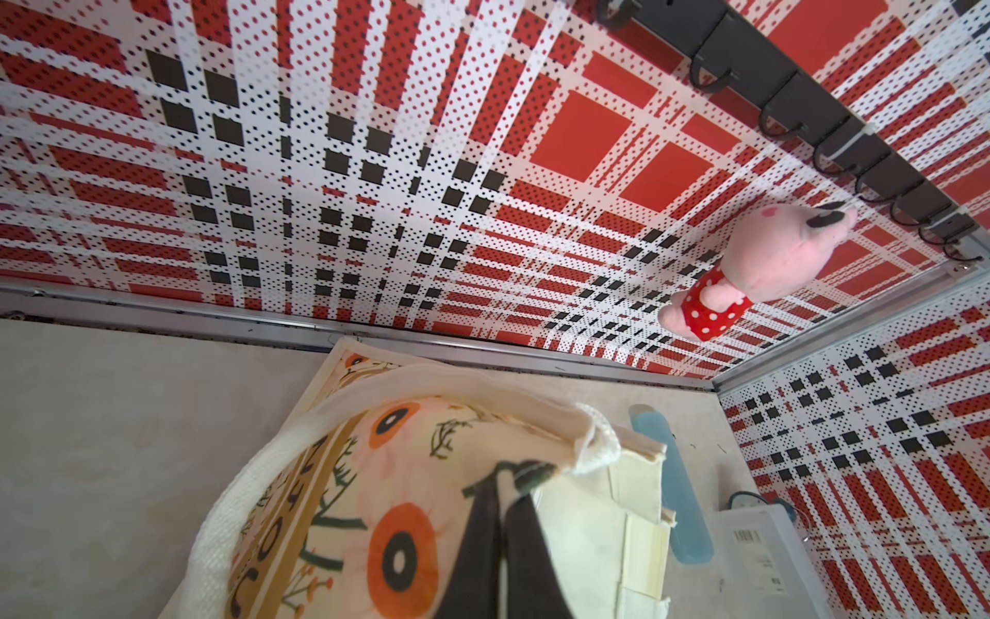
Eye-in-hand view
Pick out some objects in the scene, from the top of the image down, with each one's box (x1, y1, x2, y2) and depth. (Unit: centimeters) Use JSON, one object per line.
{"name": "black hook rack", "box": [597, 0, 980, 262], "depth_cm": 22.8}
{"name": "pink plush toy", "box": [657, 202, 856, 341], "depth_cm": 34.8}

